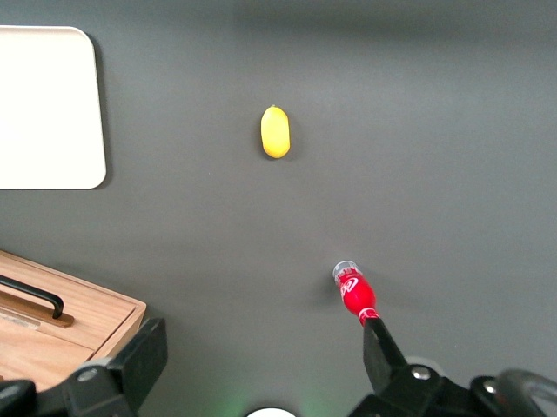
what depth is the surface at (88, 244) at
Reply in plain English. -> The surface at (88, 244) sits 613 millimeters from the camera.
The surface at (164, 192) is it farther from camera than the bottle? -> Yes
